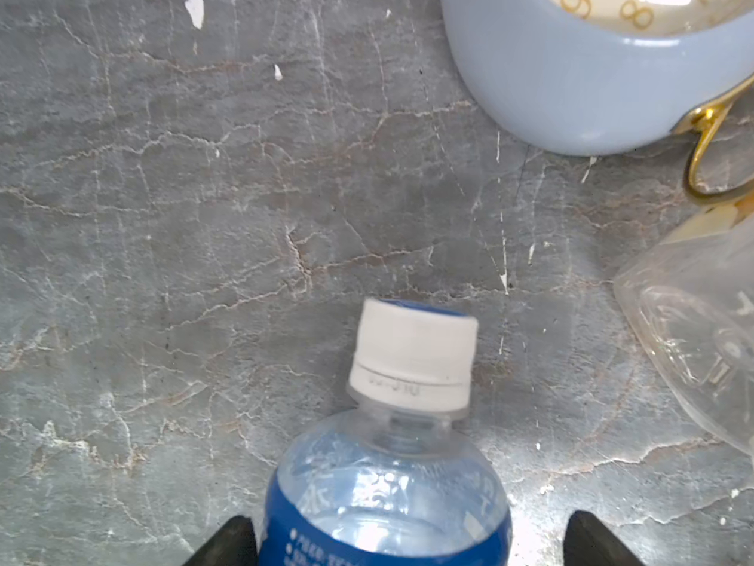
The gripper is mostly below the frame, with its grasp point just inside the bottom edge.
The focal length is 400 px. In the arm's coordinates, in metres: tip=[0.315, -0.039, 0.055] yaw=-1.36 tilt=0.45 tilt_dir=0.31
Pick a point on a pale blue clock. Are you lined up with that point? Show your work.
Pale blue clock: pixel (582, 86)
Spot straight below the gripper: (407, 545)
Offset right in the image ≈ 0.040 m
Offset up in the image ≈ 0.099 m
Image right, in the arm's axes = (cos(yaw), sin(yaw)) = (cos(-1.36), sin(-1.36)) = (0.209, -0.978)
Image up, in the arm's axes = (-sin(yaw), cos(yaw)) = (0.978, 0.209)
Move = offset right * image right + offset up * image up = 0.040 * (0.209, -0.978) + 0.099 * (0.978, 0.209) = (0.105, -0.018) m
Goal = tip + move = (0.315, -0.039) + (0.105, -0.018) = (0.420, -0.057) m
Distance to move = sqrt(0.105^2 + (-0.018)^2) = 0.107 m
Lined up (within 0.02 m)? 0.107 >= 0.02, so no
